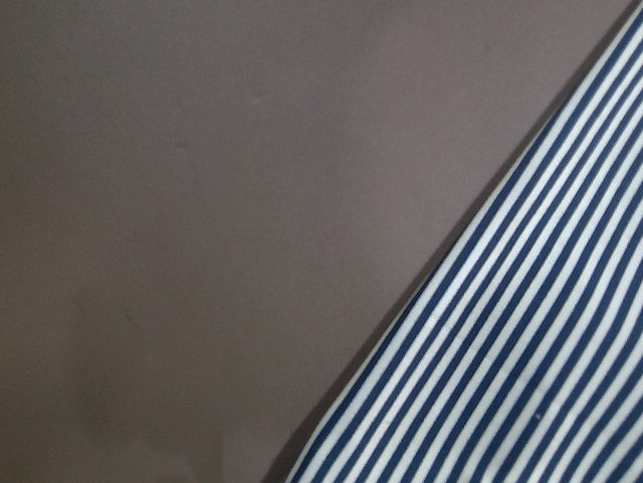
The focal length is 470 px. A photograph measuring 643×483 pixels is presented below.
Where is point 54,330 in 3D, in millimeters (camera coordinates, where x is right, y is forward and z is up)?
(-97, 169, -31)

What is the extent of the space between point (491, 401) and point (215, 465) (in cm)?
9.9

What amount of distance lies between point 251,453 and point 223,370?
3.0 centimetres

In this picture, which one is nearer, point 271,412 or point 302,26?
point 271,412

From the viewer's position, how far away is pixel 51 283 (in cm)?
17.1

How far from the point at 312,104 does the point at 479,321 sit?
0.103 m

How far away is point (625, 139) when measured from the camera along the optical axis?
17.6cm

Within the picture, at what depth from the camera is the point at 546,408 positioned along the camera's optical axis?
0.164 meters

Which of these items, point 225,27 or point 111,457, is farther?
point 225,27

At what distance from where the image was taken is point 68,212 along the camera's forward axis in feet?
0.574

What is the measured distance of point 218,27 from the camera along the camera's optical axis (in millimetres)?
185

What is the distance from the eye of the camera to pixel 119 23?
185 mm

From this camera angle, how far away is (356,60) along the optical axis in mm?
184

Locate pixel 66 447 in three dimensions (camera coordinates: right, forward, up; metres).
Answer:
(-0.090, 0.164, -0.071)

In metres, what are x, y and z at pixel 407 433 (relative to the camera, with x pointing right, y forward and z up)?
(0.030, 0.163, -0.066)

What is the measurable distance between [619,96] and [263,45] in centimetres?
13.9

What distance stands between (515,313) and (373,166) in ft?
0.245

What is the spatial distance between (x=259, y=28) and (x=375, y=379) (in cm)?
14.2

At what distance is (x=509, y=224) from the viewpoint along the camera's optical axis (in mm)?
173

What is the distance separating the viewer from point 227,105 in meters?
0.181
